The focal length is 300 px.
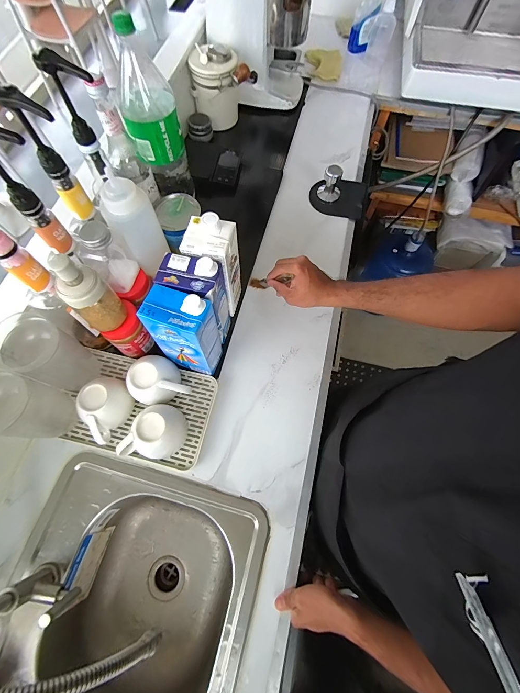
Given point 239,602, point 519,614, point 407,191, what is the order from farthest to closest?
point 407,191, point 239,602, point 519,614

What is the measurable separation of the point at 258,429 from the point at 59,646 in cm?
46.0

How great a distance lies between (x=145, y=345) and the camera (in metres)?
0.57

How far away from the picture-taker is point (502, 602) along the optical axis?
0.636 ft

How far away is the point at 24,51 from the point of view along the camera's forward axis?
68.30 inches

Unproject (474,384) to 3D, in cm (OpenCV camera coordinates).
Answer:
(17.6, 3.2, 25.1)

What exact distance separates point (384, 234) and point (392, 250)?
0.12m

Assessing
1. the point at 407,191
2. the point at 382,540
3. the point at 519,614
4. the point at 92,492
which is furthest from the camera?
the point at 407,191

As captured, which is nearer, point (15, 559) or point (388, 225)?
point (15, 559)

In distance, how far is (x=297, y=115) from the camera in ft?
3.02

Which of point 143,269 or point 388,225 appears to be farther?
point 388,225

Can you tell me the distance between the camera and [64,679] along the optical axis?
0.826 ft

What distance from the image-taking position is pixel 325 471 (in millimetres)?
483

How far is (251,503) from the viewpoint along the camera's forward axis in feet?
1.69

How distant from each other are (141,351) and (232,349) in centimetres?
17.6

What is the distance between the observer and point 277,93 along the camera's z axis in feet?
2.77

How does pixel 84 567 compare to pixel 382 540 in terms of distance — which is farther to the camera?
pixel 84 567

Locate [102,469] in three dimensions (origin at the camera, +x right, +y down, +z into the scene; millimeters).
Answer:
(-279, 217, 525)

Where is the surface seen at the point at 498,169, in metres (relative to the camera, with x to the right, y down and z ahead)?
(0.893, -0.663, 1.140)

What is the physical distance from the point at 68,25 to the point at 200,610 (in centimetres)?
261.7

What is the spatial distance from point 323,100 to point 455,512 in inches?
43.86

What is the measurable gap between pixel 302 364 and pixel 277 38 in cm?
82.8

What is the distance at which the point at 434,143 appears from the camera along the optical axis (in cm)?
121.1
